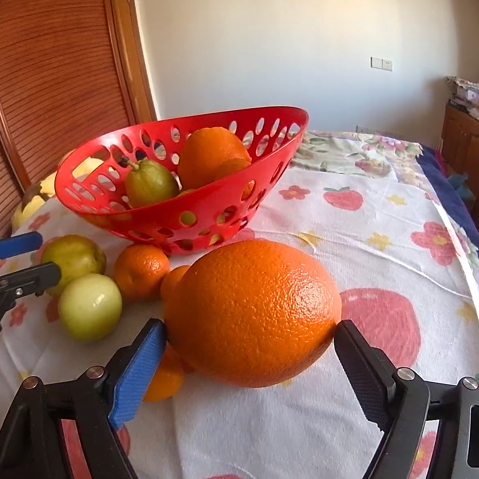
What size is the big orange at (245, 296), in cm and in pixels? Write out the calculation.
Actual span ≈ 6.8 cm
Edges: (224, 245), (281, 382)
Apparent span = √((281 − 224)² + (382 − 245)²) = 148 px
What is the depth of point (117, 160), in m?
0.26
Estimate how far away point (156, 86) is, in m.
1.80
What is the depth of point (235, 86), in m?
1.71
